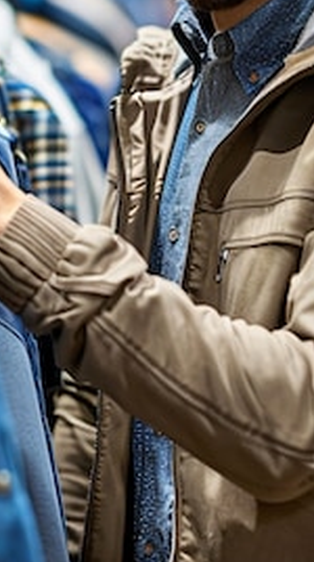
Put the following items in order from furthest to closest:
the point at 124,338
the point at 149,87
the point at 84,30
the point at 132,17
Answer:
the point at 132,17, the point at 84,30, the point at 149,87, the point at 124,338

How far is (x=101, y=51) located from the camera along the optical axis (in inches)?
148

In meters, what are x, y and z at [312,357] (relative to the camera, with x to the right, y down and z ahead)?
(0.14, 0.07, 1.44)

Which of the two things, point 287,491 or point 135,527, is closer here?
point 287,491

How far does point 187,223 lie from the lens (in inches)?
68.0

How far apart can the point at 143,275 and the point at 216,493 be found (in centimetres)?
36

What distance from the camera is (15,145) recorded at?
6.15 feet

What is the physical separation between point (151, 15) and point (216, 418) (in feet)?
14.7

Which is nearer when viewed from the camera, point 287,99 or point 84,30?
point 287,99

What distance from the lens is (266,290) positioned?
1.59 m

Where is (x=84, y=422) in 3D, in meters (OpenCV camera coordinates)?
(-0.09, 0.18, 2.00)

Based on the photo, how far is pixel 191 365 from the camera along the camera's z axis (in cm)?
138

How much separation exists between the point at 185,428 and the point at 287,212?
0.30 m

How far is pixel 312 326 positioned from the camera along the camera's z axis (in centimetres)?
147

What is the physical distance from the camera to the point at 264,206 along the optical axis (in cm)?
162

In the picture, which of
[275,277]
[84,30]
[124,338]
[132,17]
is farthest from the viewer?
[132,17]

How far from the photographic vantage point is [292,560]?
63.6 inches

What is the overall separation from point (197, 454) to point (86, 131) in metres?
1.59

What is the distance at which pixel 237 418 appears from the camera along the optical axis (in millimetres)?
1400

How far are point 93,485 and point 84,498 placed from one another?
0.13m

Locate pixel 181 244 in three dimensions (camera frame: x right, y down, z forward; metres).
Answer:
(0.03, -0.04, 1.74)

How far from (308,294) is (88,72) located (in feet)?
6.06

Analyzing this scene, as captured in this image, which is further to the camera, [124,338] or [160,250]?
[160,250]
